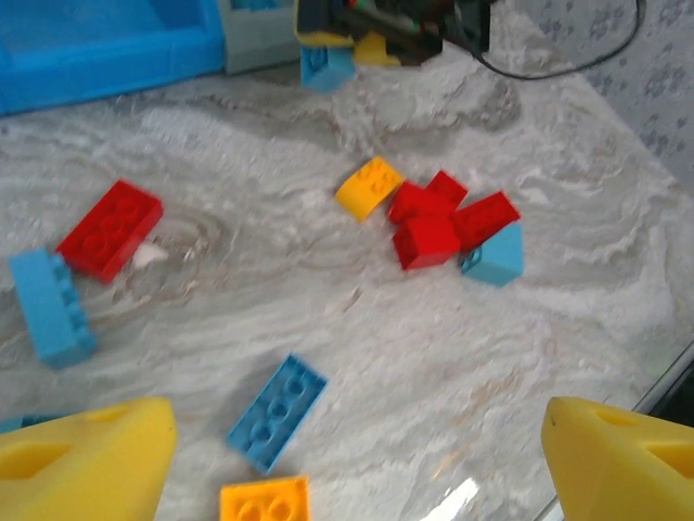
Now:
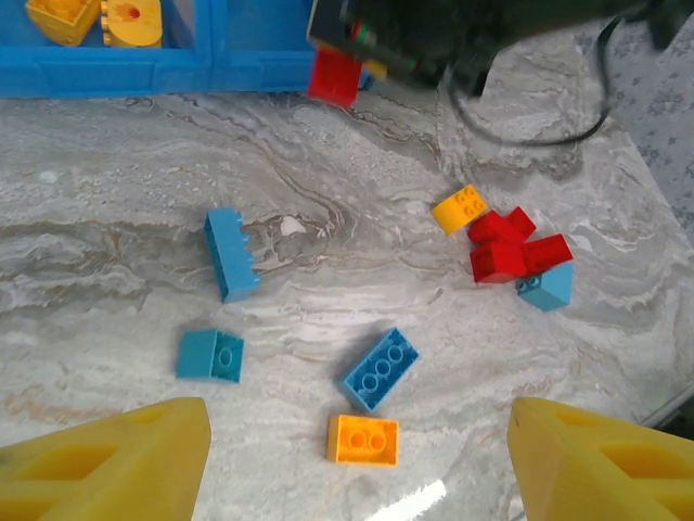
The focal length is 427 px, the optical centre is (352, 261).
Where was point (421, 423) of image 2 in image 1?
[352, 466]
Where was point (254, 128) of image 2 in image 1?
[89, 147]
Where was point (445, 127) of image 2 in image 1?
[342, 98]
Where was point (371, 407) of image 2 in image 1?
[267, 465]
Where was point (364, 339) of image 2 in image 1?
[260, 374]
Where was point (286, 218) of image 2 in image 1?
[140, 246]
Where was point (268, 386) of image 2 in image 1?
hidden
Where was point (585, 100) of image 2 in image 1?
[512, 37]
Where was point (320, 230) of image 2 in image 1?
[188, 251]
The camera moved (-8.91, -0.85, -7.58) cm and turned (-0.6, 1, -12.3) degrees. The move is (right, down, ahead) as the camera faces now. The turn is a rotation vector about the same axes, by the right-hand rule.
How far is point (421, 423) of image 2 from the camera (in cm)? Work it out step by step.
Match in image 1: (352, 466)
Lens distortion: small
Without the rotation = (352, 466) rotated by (0.6, -1, 12.3) degrees = (302, 455)
Disparity in x = 302 - 421 = -119 px
Pixels from centre = 302 - 352 = -50 px
Depth = (focal length × move right - pixels from centre × move ahead) / disparity = (427 × (-8.91) - (-50) × (-7.58)) / (-119) = (-3804.57 - 379) / (-119) = -4183.57 / (-119) = 35.2 cm
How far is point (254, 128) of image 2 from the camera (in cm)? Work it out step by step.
Match in image 1: (89, 147)
Lens distortion: small
Without the rotation = (89, 147) rotated by (0.6, -1, 12.3) degrees = (109, 86)
Disparity in x = 109 - 254 = -145 px
Pixels from centre = 109 - 352 = -243 px
Depth = (focal length × move right - pixels from centre × move ahead) / disparity = (427 × (-8.91) - (-243) × (-7.58)) / (-145) = (-3804.57 - 1841.94) / (-145) = -5646.51 / (-145) = 38.9 cm
